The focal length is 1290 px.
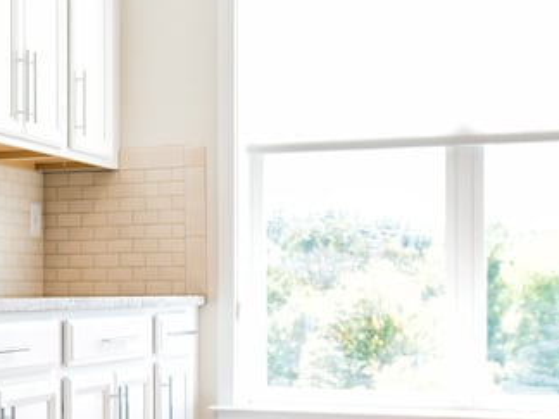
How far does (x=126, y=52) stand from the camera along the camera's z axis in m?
4.54

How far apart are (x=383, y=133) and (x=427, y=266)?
18.0 inches

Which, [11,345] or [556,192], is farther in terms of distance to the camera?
[556,192]

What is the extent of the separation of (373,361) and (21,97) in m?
1.50

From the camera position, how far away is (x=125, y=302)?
3723 millimetres

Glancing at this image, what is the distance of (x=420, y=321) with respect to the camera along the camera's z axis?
4.33 m

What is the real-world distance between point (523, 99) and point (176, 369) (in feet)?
4.60

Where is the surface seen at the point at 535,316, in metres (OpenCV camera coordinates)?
(0.80, 0.34, 4.24)

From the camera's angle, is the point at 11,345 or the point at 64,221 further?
the point at 64,221

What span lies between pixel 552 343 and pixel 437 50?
1.01 meters

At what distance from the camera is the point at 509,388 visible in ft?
14.0

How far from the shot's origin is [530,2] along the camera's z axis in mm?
4260

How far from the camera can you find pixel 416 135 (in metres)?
4.33

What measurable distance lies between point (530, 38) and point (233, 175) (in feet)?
3.43

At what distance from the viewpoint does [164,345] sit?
406 cm

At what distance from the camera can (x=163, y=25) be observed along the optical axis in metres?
4.52

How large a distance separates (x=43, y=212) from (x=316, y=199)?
969 millimetres

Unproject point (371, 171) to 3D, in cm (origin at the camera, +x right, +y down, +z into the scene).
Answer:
(30, -13, 439)

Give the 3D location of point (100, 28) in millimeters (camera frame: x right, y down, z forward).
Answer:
(-605, -618, 4365)

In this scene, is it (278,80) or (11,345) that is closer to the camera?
(11,345)

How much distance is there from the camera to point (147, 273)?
4.49 metres
